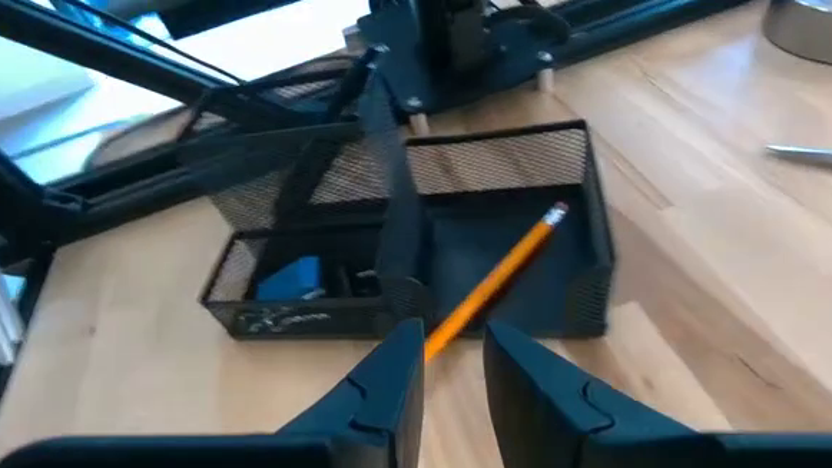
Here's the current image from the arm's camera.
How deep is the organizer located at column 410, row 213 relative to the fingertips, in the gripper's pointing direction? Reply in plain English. Roughly 16.1 cm ahead of the tips.
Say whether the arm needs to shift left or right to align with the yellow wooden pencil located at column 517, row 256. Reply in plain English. Should be right.
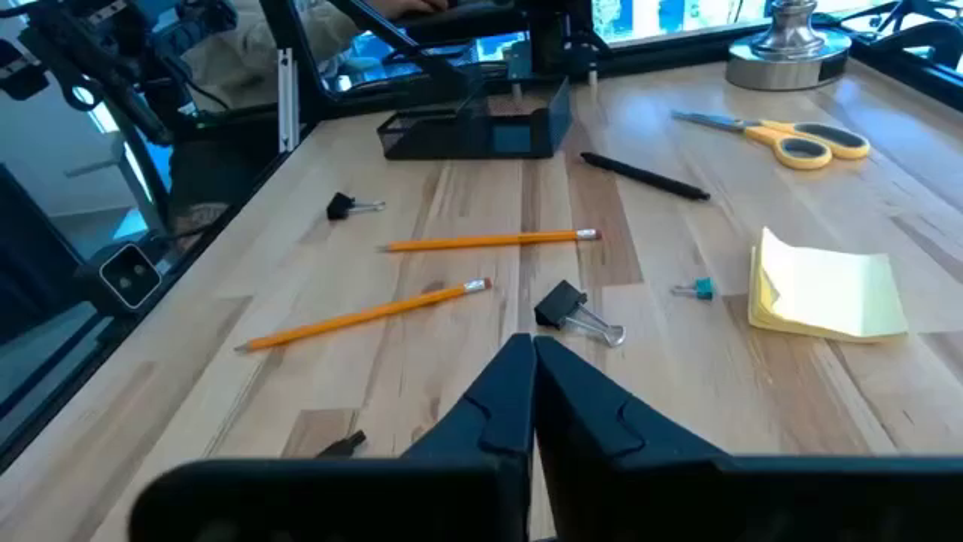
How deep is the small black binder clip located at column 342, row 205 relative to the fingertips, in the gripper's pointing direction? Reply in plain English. Roughly 38.4 cm ahead of the tips.
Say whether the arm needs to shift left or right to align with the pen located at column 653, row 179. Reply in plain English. Should be right.
